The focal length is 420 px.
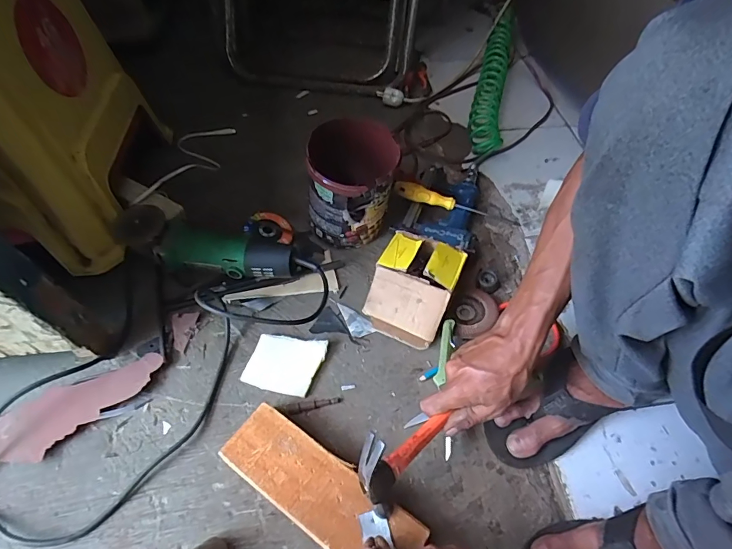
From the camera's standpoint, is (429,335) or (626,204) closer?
(626,204)

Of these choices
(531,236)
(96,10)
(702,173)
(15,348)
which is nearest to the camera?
(702,173)

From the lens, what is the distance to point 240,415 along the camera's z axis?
534 millimetres

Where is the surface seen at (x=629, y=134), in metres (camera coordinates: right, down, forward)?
(0.157, -0.083, 0.248)

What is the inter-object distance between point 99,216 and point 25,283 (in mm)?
193

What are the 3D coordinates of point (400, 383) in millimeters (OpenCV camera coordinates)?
(46, 149, 568)

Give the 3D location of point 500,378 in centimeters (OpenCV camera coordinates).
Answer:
(13.9, 10.7, 43.1)

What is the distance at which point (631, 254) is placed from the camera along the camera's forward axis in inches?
11.67

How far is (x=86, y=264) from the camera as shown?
0.624 meters

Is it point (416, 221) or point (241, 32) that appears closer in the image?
point (416, 221)

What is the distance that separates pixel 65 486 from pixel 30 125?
1.387ft

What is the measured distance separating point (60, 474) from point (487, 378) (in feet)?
1.655

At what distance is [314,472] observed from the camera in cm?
46.9

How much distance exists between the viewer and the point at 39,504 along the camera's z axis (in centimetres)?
47.0

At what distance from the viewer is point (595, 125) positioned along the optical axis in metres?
0.274

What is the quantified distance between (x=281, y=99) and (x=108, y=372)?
25.68 inches

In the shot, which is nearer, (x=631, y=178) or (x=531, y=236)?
(x=631, y=178)

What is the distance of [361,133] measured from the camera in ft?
2.119

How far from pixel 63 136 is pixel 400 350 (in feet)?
1.723

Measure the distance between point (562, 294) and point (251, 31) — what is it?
930 mm

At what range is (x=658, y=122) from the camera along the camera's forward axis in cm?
23.3

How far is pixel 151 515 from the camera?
1.530 ft

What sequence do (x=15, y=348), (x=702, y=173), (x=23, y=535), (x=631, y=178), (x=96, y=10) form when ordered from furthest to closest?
(x=96, y=10), (x=15, y=348), (x=23, y=535), (x=631, y=178), (x=702, y=173)
